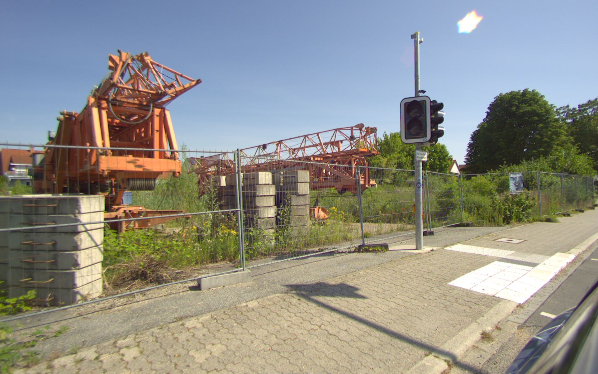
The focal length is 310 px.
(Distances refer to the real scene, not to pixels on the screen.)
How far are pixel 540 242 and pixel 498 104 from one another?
45.5 m

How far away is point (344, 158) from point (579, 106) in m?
53.1

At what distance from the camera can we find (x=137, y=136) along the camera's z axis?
6.17 metres

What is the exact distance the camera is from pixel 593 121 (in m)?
44.0

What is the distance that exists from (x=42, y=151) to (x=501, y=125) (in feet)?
165

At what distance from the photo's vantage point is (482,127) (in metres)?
47.8

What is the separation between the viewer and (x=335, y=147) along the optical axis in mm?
13600

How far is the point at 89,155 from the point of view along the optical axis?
994cm

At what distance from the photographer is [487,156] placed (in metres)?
45.7

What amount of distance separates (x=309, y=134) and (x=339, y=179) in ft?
9.41

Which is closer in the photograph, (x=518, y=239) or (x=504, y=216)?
(x=518, y=239)

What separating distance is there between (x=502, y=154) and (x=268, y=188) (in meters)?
44.7

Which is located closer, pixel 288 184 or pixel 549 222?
pixel 288 184

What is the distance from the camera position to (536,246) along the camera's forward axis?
7.09m

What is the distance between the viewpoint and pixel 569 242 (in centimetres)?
776

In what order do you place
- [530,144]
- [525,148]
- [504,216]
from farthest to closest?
[525,148]
[530,144]
[504,216]

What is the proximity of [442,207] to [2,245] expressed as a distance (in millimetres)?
14268

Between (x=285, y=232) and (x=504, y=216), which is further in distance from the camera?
(x=504, y=216)

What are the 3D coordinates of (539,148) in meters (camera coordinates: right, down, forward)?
(31.27, -4.30, 39.59)

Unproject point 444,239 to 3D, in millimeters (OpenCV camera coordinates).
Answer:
(4013, 1454, 8304)

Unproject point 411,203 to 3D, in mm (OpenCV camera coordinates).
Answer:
(6465, 1045, 17147)

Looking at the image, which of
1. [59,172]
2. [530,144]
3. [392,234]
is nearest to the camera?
[59,172]

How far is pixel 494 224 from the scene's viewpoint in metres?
11.6
